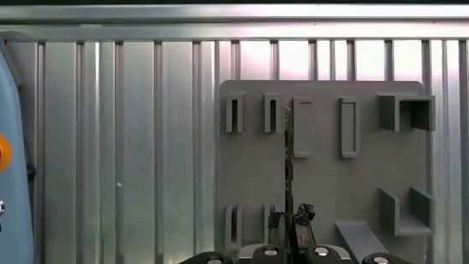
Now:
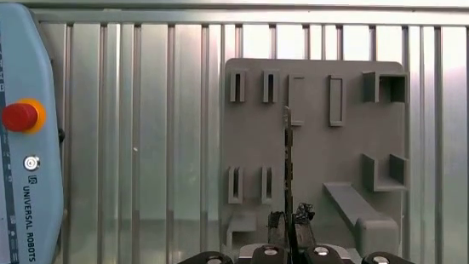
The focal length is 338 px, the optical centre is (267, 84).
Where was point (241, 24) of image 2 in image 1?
[237, 40]
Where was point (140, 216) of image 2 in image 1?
[124, 263]
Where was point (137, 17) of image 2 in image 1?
[119, 34]
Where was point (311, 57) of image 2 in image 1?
[319, 77]
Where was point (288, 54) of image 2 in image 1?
[293, 74]
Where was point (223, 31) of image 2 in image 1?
[217, 48]
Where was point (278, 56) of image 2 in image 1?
[281, 77]
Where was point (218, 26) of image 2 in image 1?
[211, 43]
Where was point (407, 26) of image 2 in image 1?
[427, 40]
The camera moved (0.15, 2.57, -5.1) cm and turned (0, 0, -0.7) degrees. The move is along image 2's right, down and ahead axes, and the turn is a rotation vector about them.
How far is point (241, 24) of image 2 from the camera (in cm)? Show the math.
Match in image 1: (237, 40)
Lens distortion: small
Corrected for the turn = (237, 40) rotated by (0, 0, 0.7) degrees = (238, 40)
Disparity in y = 40 - 24 = 16 px
Pixels from centre = 40 - 84 = -44 px
Depth = (focal length * move down - pixels from centre * move ahead) / disparity = (338 * 2.57 - (-44) * (-5.1)) / 16 = (868.66 - 224.4) / 16 = 644.26 / 16 = 40.3 cm
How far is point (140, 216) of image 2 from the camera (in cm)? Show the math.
Match in image 1: (124, 263)
Lens distortion: small
Corrected for the turn = (124, 263) rotated by (0, 0, 0.7) degrees = (122, 261)
Disparity in y = 261 - 216 = 45 px
Pixels from centre = 261 - 84 = 177 px
Depth = (focal length * move down - pixels from centre * move ahead) / disparity = (338 * 2.57 - 177 * (-5.1)) / 45 = (868.66 - (-902.7)) / 45 = 1771.36 / 45 = 39.4 cm
